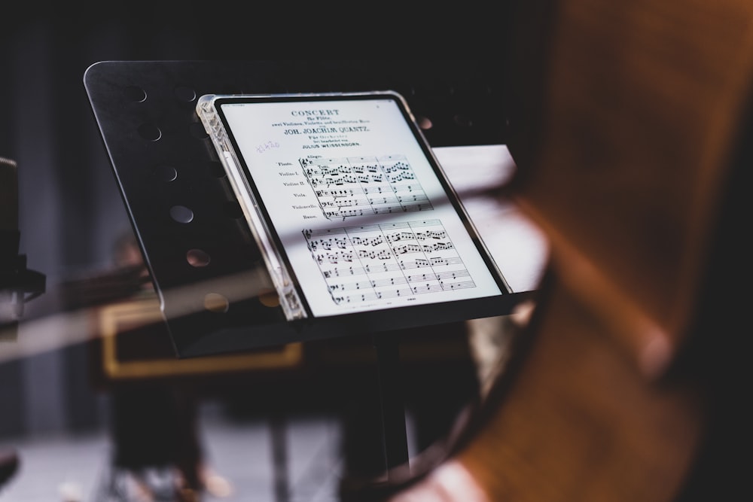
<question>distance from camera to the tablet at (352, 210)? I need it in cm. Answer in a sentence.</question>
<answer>The depth is 108.2 cm.</answer>
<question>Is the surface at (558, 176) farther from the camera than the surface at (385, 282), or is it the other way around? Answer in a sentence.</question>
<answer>The surface at (385, 282) is farther.</answer>
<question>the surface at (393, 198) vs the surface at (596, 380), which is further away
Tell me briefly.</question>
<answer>The surface at (393, 198).</answer>
